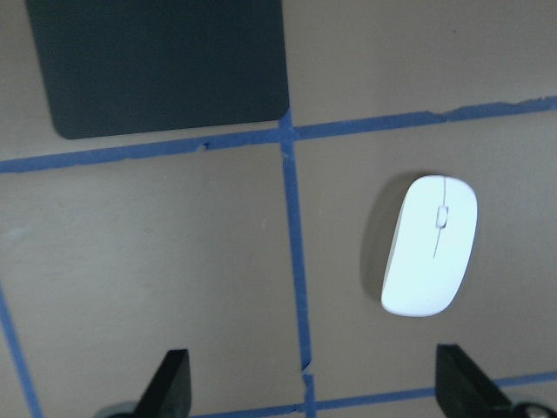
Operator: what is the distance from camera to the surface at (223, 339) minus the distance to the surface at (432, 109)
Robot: The surface at (223, 339) is farther by 1.9 inches.
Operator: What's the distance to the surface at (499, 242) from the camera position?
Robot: It's 12.8 inches away.
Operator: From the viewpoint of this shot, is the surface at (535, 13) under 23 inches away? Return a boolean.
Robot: true
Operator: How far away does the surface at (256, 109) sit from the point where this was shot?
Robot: It's 11.1 inches away.
